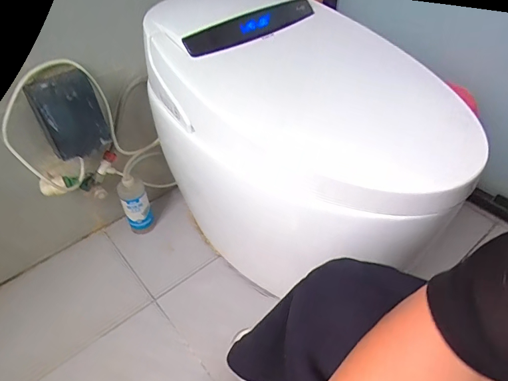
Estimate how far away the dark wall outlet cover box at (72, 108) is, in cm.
75.0
